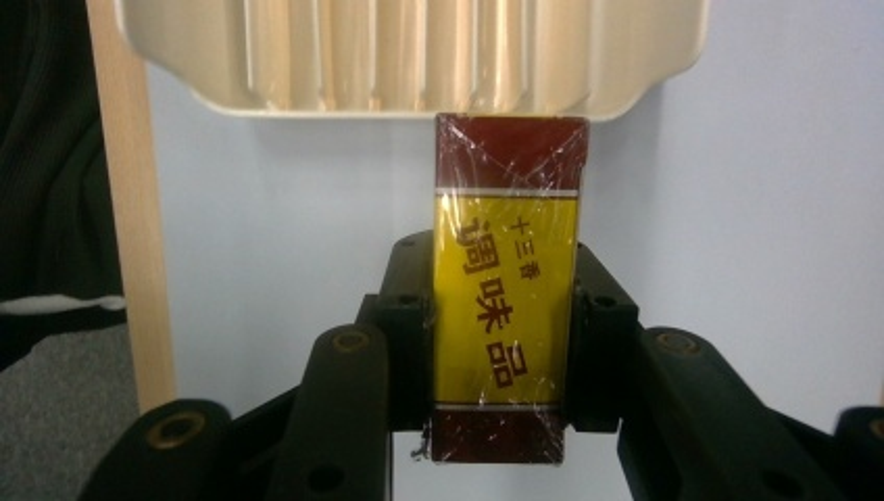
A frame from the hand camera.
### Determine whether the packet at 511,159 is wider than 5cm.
No.

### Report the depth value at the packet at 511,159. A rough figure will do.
Approximately 8cm.

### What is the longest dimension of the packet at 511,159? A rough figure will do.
Approximately 6cm.

